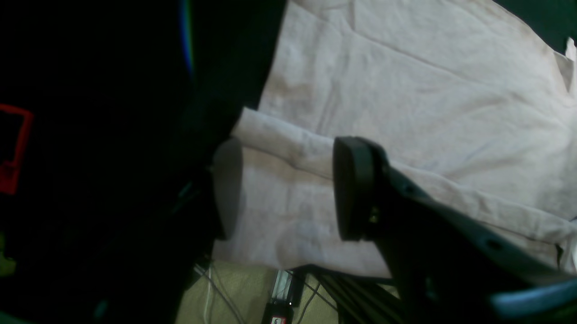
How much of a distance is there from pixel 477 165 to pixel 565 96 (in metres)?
0.213

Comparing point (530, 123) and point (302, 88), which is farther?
point (530, 123)

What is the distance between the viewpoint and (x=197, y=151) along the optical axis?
7.43 inches

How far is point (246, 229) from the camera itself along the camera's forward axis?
190 millimetres

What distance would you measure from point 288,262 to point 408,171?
14.3 centimetres

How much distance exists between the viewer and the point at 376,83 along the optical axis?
0.237m

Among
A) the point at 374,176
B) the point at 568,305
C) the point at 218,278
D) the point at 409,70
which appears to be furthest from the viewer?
the point at 218,278

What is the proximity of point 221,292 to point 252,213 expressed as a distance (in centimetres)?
83.7

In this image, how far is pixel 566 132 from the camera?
1.104 ft

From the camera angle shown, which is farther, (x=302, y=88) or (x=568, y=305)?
(x=302, y=88)

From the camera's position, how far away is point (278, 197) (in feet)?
0.655

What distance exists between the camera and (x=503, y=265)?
0.048 metres

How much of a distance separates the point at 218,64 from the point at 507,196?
342 millimetres

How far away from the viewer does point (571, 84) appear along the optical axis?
1.124 ft

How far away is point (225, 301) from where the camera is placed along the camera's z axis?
2.888 feet

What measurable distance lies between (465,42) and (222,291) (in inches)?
37.95

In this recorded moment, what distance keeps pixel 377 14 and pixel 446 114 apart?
0.126 metres

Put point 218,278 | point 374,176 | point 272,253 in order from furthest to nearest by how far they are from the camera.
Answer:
1. point 218,278
2. point 272,253
3. point 374,176

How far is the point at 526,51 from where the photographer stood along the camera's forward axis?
308 mm

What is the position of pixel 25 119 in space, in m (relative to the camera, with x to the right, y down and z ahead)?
(-0.174, -0.029, 0.156)

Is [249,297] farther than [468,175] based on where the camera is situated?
Yes

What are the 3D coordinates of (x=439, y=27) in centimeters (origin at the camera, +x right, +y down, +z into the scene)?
(15.9, -14.9, 26.4)

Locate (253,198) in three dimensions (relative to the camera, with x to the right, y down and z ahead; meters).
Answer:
(-0.031, 0.027, 0.194)
